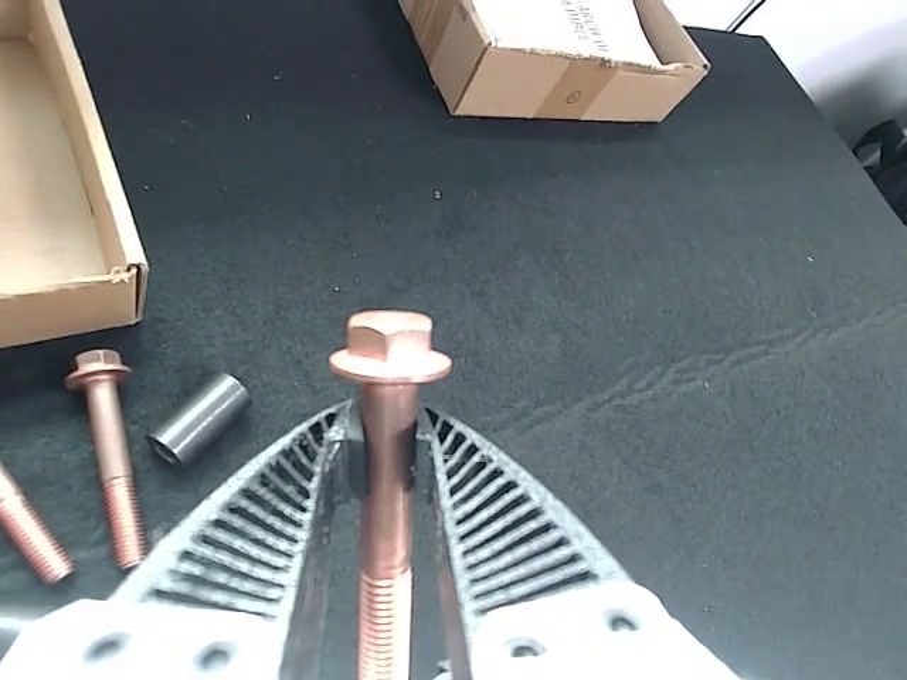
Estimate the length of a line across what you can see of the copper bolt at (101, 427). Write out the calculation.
True size ≈ 6.5 cm
Edges: (95, 351), (113, 549)
Size in pixels = √((113 - 95)² + (549 - 351)²) = 199 px
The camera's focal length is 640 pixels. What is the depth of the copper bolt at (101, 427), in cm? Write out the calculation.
Distance from the camera = focal length · true size / size in pixels = 640 · 6.5 / 199 = 20.9 cm
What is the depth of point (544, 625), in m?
0.073
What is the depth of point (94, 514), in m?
0.208
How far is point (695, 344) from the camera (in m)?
0.379
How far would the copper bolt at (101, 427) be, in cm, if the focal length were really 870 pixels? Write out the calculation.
Distance from the camera = focal length · true size / size in pixels = 870 · 6.5 / 199 = 28.4 cm
